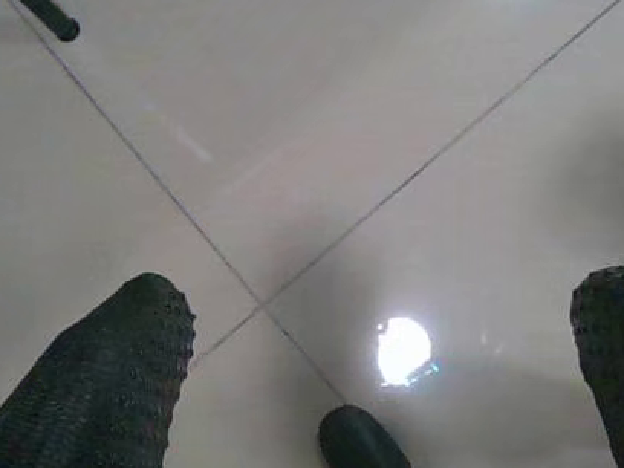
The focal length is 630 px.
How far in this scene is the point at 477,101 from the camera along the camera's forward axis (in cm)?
63.7

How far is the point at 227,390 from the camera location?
0.628 metres

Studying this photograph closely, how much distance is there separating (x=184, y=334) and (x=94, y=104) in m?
0.625

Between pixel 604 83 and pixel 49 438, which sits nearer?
pixel 49 438

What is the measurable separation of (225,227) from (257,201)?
1.70 inches

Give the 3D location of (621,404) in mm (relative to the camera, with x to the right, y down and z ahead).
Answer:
(43, 24, 84)

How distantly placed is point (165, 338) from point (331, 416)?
0.560 m

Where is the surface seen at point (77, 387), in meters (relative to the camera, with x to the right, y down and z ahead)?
(-0.026, 0.017, 0.068)

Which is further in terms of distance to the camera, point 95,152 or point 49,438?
point 95,152

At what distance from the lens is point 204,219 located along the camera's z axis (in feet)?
2.142

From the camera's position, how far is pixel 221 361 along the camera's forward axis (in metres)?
0.633

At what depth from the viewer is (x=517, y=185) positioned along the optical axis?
625 mm

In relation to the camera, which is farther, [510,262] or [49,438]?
[510,262]

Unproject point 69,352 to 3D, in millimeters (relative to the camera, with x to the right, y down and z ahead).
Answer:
(-29, 14, 75)

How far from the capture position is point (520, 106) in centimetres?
63.3

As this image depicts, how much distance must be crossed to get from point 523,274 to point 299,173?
0.821 ft

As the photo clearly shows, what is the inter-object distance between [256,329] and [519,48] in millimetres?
397

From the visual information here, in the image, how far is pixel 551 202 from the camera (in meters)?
0.620

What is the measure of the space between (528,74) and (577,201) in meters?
0.140

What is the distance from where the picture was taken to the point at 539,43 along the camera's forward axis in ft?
2.091

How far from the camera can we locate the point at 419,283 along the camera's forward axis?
62.1 centimetres
